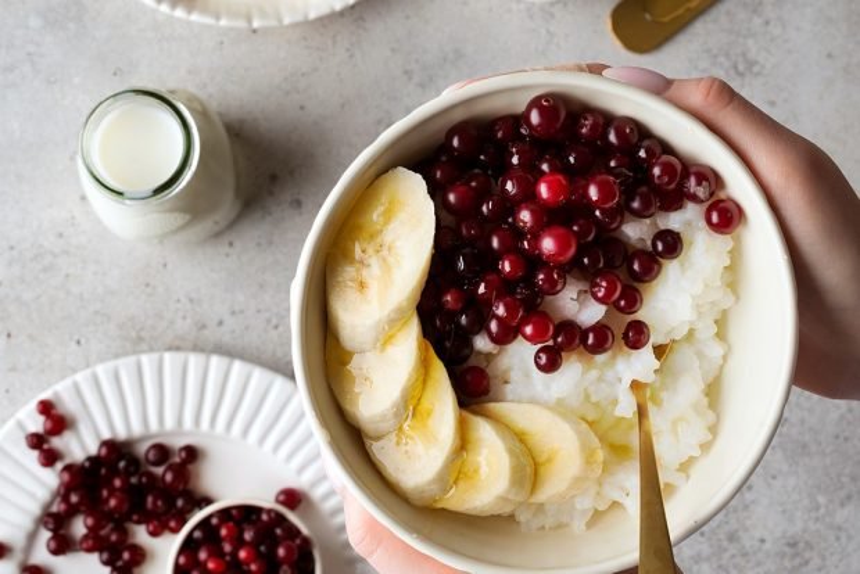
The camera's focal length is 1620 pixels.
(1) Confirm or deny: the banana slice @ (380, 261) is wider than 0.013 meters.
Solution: Yes
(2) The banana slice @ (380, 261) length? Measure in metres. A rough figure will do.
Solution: 0.05 meters
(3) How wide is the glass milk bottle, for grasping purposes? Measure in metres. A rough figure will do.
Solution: 0.06 meters
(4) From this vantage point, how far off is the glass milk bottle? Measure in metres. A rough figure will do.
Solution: 0.61 meters
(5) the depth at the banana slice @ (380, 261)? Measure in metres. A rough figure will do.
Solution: 0.46 meters
